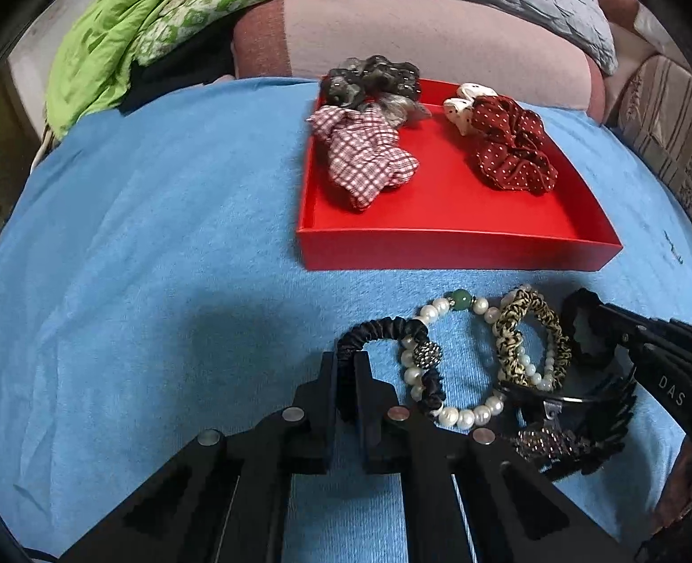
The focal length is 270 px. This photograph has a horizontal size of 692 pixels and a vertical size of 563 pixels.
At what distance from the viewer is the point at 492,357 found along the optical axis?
12.9cm

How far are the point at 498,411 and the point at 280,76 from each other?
0.49 m

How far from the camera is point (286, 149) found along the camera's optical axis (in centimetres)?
22.0

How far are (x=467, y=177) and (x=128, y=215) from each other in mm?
292

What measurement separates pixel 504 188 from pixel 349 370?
186 millimetres

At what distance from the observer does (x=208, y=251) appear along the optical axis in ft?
0.53

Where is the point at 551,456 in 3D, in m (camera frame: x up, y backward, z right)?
(-0.075, -0.075, 0.089)

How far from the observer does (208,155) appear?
0.22m

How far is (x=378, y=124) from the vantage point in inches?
7.08

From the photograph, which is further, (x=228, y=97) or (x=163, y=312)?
(x=228, y=97)

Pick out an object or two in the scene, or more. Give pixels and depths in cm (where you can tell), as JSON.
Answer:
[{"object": "dark hair clip", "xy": [584, 437]}, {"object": "leopard hair tie", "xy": [508, 343]}, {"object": "red tray", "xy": [460, 247], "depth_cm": 13.8}, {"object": "pearl bracelet", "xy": [455, 413]}, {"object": "grey pillow", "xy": [548, 18]}, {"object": "thin black hair tie", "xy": [384, 329]}]

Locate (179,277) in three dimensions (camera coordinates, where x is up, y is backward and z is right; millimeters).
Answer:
(3, -152, -106)

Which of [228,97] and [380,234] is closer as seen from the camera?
[380,234]

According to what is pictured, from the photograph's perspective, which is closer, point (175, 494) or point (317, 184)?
point (175, 494)

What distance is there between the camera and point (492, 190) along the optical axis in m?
0.19

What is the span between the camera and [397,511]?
0.295 feet

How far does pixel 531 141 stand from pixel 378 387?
0.814 ft

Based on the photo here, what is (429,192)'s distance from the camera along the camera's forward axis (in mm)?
188
